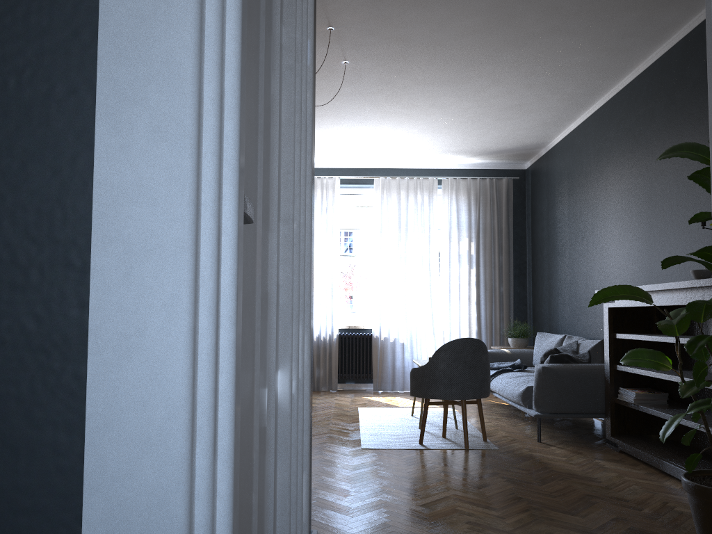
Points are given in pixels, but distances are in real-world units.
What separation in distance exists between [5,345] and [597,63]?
5.29 metres

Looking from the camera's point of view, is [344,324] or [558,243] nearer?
[558,243]

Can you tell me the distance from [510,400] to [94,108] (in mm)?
5358

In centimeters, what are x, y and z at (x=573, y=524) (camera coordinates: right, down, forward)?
(101, 115, 287)

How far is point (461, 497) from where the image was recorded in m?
3.29

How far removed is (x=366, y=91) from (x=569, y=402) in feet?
10.4

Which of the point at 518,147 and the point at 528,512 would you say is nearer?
the point at 528,512

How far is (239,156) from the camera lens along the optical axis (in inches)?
19.9

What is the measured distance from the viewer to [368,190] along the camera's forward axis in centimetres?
845

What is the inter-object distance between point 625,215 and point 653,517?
2983 millimetres

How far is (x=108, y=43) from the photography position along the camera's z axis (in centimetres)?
48

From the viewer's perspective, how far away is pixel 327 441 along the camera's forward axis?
472cm

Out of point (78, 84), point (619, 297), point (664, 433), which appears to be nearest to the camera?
point (78, 84)

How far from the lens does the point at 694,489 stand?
2.45 metres

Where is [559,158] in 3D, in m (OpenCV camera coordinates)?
(2.30, -1.33, 6.97)

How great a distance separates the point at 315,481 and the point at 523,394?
216 cm

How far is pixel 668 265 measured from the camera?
2768 mm

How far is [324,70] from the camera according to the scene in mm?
5124

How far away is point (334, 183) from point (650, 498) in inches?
222

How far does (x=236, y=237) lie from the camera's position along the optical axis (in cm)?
50

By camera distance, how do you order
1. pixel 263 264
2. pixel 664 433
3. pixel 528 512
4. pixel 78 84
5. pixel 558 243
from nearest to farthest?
pixel 78 84
pixel 263 264
pixel 664 433
pixel 528 512
pixel 558 243

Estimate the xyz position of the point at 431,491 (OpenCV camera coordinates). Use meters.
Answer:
(0.42, 1.18, 3.41)

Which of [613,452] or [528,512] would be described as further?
[613,452]
